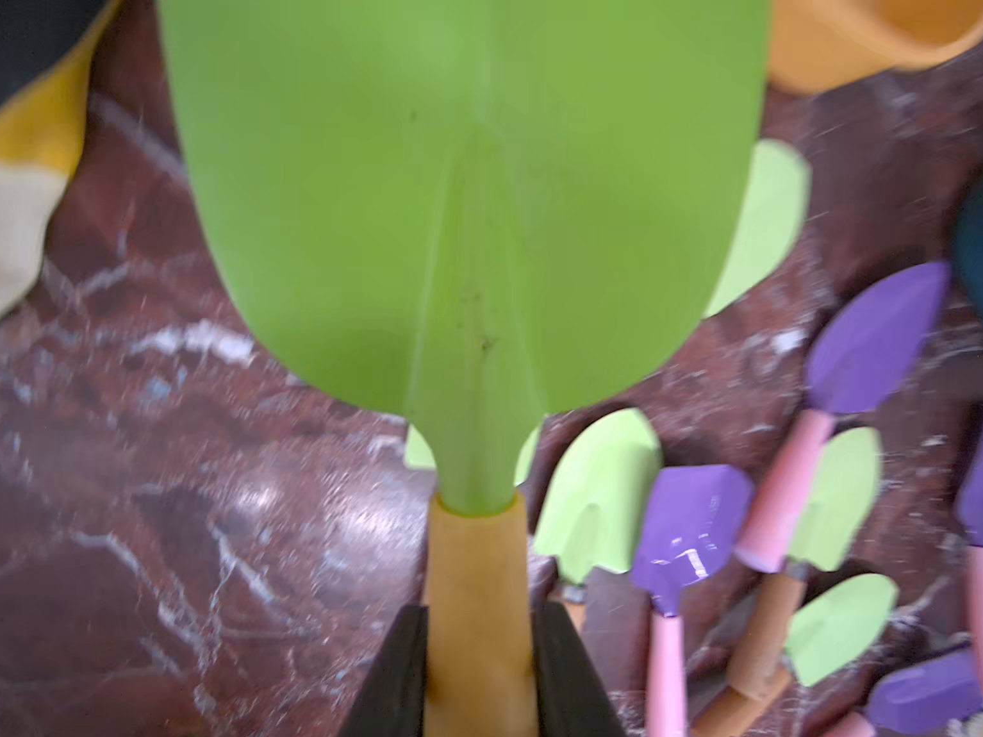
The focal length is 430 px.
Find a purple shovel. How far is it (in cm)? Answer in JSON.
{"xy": [700, 498], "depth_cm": 26.5}
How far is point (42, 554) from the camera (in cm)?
21.7
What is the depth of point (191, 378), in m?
0.216
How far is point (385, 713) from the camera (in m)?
0.064
